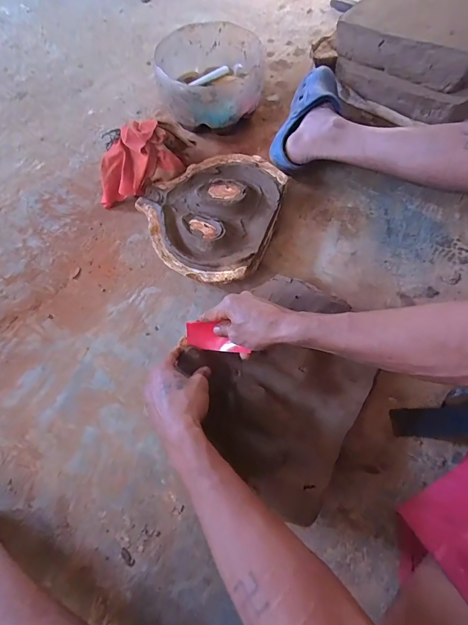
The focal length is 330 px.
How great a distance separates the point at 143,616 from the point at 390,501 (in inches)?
13.77

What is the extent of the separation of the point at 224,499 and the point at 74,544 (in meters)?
0.288

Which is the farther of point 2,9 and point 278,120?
point 2,9

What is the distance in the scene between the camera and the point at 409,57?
670 mm

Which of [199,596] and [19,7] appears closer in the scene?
[199,596]

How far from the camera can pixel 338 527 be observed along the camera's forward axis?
46.2 centimetres

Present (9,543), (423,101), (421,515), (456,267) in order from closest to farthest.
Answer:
(421,515) → (9,543) → (456,267) → (423,101)

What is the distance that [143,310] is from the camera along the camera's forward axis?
0.589m

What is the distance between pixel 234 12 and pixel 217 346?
1078 millimetres

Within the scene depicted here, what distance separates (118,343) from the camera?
1.855 ft

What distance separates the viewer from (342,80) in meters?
0.784

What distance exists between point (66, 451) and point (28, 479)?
0.061m

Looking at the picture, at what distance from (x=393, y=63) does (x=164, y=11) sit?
73.3cm

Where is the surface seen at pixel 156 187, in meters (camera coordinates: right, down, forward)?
(-0.153, -0.247, 0.646)

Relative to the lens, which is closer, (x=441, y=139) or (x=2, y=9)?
(x=441, y=139)

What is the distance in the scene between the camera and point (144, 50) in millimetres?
898

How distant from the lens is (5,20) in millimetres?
969

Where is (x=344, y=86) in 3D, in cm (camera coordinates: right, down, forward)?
(26.5, -54.2, 78.9)

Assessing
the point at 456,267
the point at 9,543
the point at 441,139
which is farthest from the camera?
the point at 456,267

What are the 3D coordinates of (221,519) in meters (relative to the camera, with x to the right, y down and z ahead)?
(-0.011, 0.180, 0.294)

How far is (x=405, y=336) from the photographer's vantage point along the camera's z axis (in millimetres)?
342

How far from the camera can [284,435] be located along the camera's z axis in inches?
17.82

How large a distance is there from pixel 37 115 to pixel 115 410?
76.8cm
